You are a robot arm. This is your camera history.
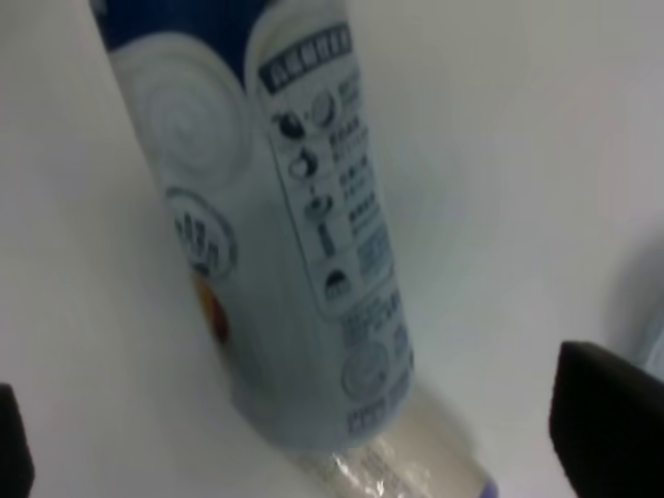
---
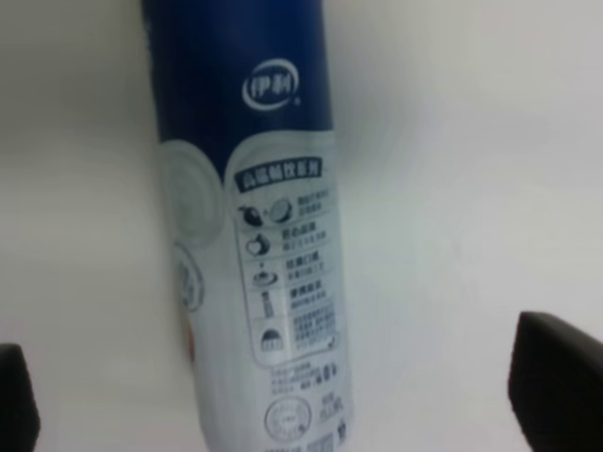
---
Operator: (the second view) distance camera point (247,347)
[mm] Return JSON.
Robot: {"answer_mm": 149}
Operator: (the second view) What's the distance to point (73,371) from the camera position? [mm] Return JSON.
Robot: {"answer_mm": 206}
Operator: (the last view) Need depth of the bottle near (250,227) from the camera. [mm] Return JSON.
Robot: {"answer_mm": 138}
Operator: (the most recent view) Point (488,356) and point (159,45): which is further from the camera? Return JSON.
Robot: {"answer": "point (488,356)"}
